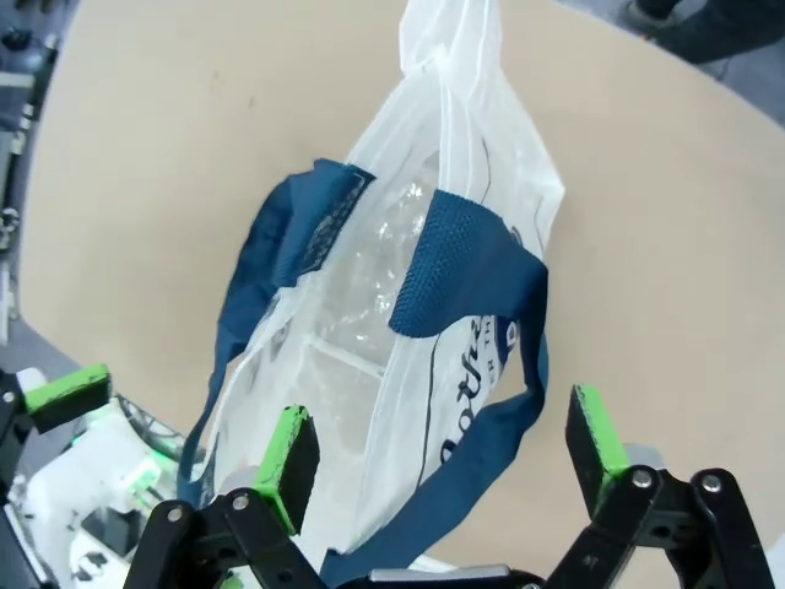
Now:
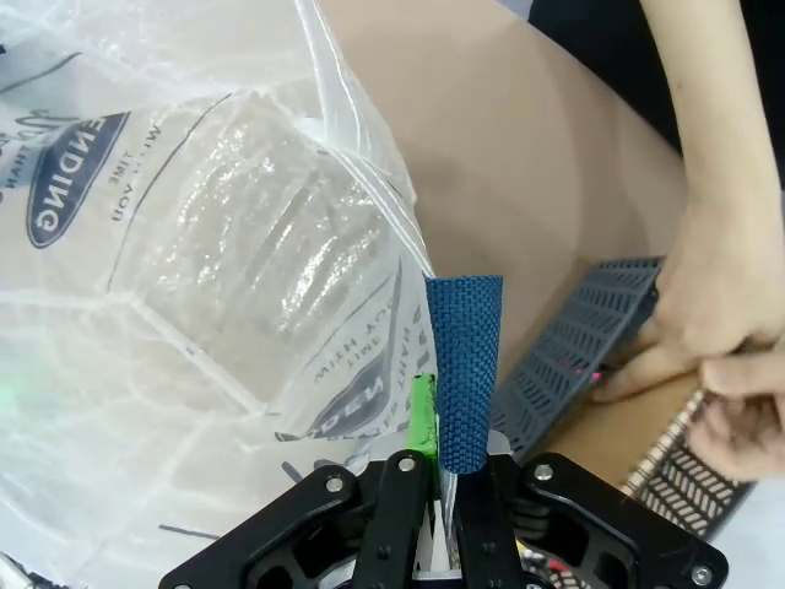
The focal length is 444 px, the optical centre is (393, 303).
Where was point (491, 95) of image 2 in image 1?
[561, 92]
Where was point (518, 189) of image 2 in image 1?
[608, 179]
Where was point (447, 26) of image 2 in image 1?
[500, 33]
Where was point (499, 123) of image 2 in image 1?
[576, 118]
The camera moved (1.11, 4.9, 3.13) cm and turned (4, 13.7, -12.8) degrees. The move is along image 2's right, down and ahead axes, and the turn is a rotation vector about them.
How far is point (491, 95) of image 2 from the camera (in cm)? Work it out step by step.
In image 1: (561, 92)
Lens distortion: too large to triangulate
Depth ≈ 35.6 cm
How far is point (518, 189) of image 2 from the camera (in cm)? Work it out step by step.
In image 1: (608, 179)
Lens distortion: too large to triangulate
Depth ≈ 36.7 cm
